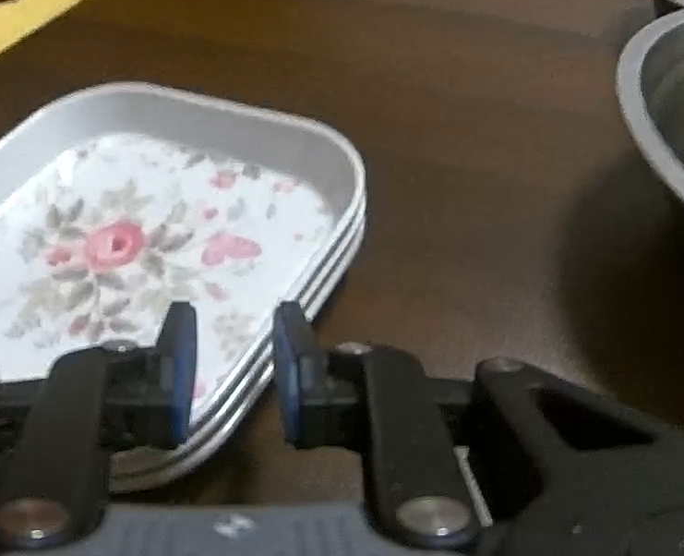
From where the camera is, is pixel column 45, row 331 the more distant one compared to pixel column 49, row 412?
Yes

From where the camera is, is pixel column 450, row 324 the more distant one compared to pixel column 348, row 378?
Yes

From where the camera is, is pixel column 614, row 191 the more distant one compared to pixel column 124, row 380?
Yes

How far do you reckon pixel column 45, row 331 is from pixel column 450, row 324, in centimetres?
Roughly 12.4 centimeters

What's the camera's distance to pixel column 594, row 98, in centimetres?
Roughly 29.9 centimeters

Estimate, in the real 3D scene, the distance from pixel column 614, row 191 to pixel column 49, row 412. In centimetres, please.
Roughly 23.3 centimeters

